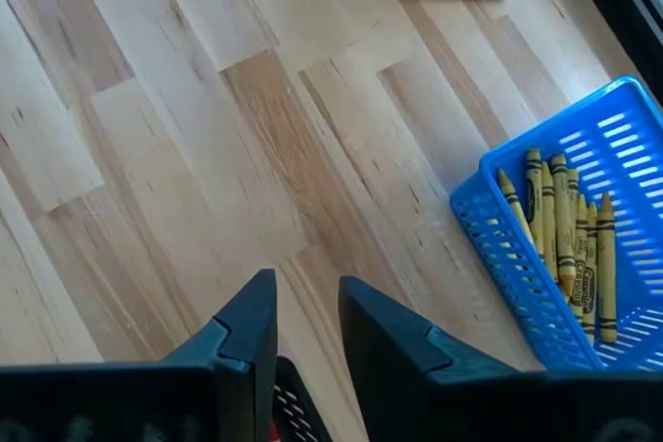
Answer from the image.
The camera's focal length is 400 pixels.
Q1. Would you say the blue basket @ (607, 130) is less than 12 in from the gripper's fingertips?
A1. Yes.

